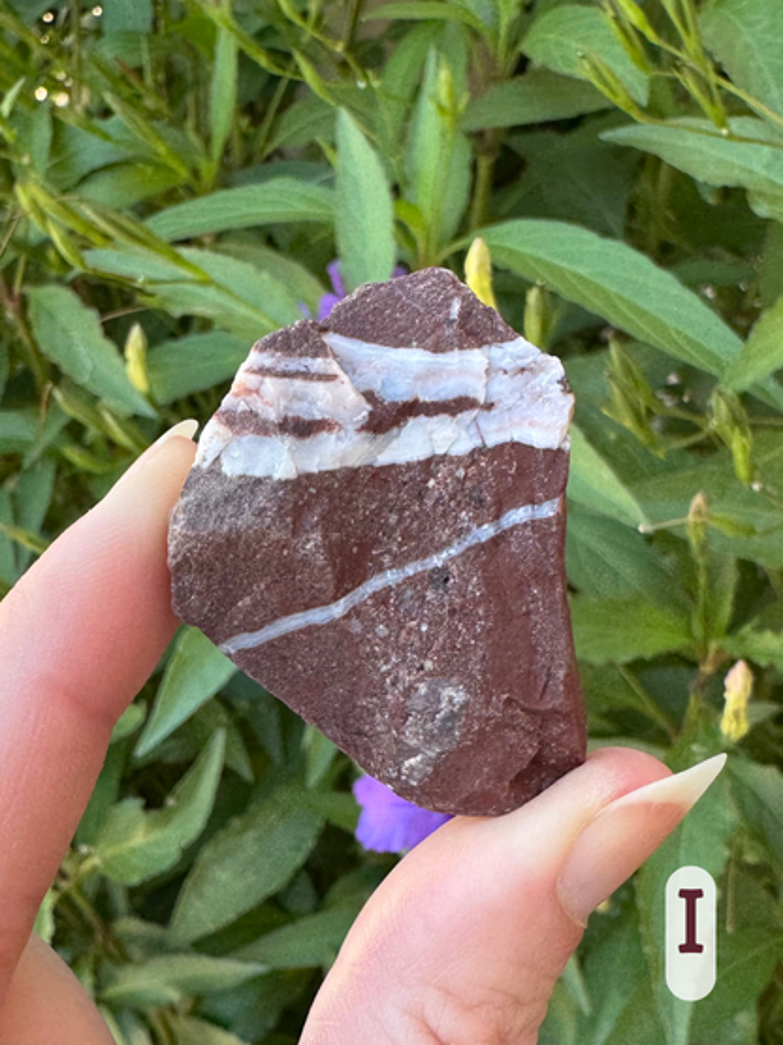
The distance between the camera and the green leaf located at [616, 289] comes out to 30.5 cm.
